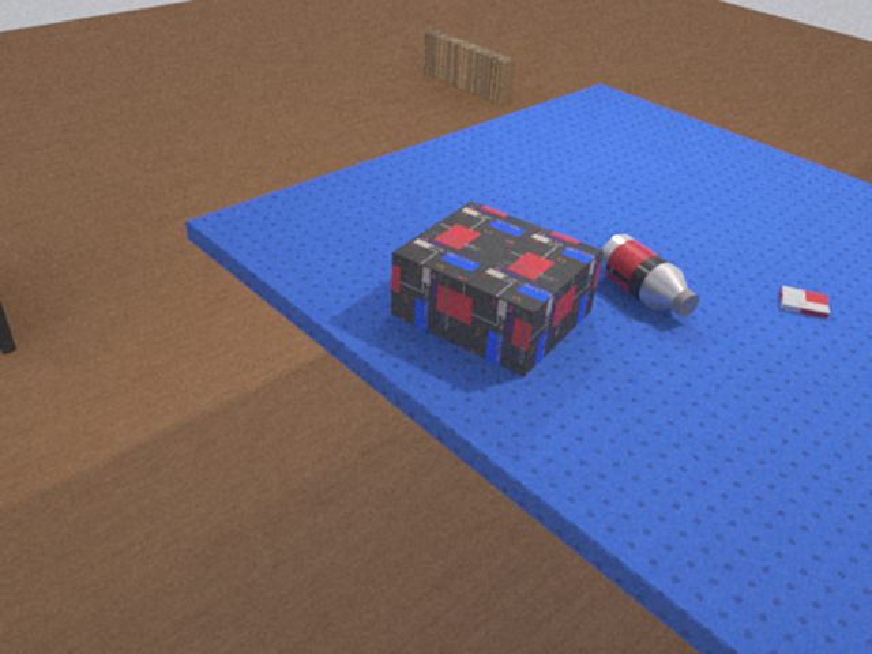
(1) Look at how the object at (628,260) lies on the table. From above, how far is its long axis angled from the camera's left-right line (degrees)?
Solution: 58
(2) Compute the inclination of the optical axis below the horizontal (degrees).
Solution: 37
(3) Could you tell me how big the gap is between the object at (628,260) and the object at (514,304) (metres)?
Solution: 0.05
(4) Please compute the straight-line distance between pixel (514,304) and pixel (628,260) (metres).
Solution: 0.22
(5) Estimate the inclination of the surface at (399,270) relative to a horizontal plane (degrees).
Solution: 90
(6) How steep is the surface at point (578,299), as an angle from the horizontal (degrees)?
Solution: 90
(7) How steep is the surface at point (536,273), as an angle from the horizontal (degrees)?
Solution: 0
